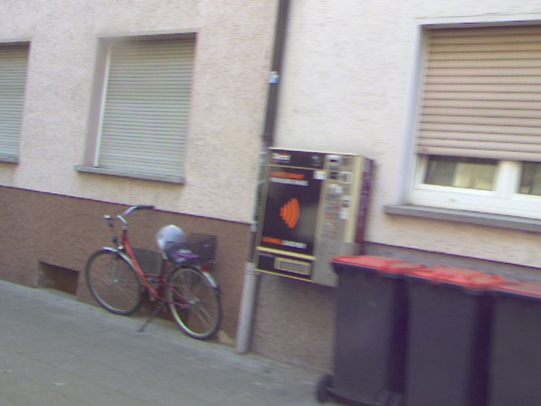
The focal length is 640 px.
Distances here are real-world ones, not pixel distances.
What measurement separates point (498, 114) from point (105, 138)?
4.71 meters

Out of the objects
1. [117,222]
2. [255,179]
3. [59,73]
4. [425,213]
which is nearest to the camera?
[425,213]

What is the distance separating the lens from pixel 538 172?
4.67 meters

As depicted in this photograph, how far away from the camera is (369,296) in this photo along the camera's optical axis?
170 inches

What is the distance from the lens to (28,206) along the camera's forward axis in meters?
8.41

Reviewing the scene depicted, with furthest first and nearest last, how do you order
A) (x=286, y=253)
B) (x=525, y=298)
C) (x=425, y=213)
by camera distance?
1. (x=286, y=253)
2. (x=425, y=213)
3. (x=525, y=298)

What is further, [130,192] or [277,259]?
[130,192]

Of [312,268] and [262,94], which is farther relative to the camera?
[262,94]

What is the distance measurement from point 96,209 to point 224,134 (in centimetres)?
199

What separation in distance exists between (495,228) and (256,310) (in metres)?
2.38

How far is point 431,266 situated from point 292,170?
1395 mm

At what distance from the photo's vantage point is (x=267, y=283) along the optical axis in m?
5.87

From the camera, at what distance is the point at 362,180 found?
5.10 m

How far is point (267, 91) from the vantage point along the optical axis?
19.8ft

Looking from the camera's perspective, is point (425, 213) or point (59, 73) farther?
point (59, 73)

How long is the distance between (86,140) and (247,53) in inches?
98.2

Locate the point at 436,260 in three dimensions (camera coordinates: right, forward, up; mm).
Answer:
(1265, 4772, -425)

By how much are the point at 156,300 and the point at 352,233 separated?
233 centimetres

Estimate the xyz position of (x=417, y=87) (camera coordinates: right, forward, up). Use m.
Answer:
(1.19, 5.10, 0.89)

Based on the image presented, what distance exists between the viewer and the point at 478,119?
478 centimetres

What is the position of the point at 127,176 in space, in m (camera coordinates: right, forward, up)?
(-1.45, 7.15, 0.26)

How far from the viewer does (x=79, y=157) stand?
783 cm

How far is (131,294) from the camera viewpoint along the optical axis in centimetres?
703
